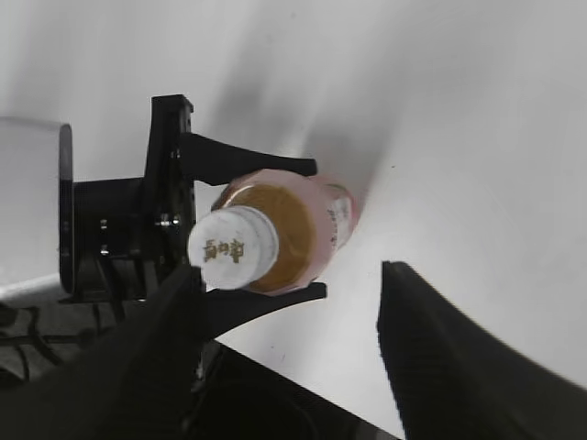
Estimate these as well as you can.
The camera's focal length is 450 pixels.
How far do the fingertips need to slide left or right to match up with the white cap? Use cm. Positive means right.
-2.0

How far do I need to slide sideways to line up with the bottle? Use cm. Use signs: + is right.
-0.4

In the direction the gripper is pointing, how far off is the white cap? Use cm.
4.0

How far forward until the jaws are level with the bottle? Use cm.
7.2

